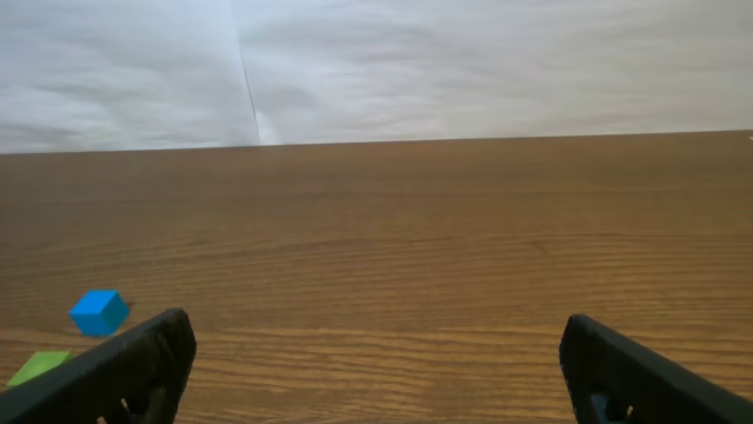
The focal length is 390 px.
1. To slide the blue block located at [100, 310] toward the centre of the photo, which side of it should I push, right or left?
left
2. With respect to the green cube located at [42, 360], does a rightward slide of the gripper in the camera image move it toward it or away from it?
away from it
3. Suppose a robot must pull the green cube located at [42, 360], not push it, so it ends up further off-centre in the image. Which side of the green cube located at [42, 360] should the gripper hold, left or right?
left
